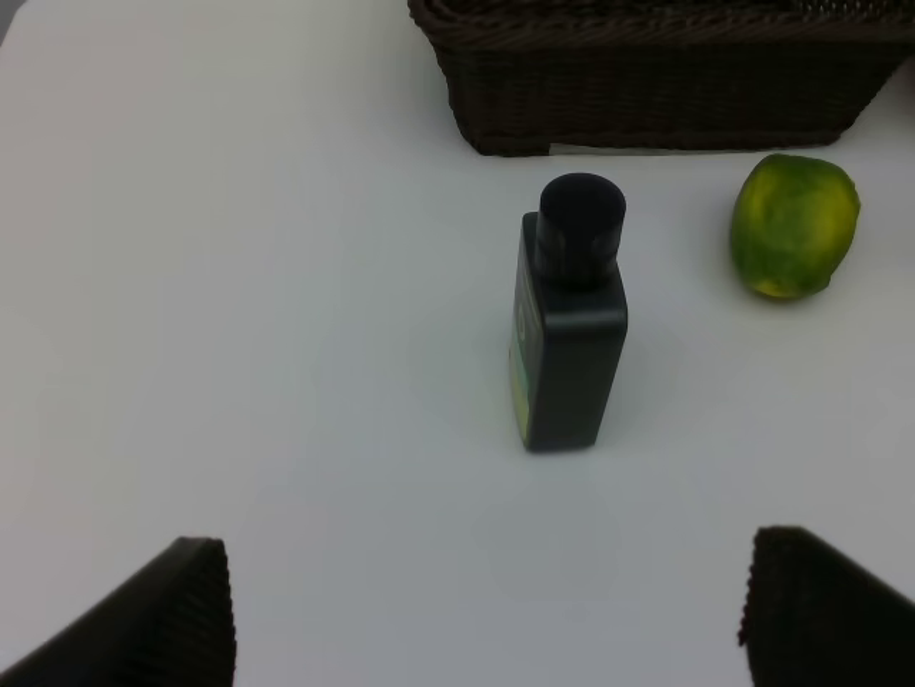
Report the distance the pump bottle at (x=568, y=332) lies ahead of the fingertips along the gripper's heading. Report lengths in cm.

20.9 centimeters.

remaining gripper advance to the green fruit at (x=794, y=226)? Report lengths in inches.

12.6 inches.

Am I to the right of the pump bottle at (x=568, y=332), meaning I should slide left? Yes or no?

No.

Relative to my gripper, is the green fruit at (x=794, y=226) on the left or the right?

Right.

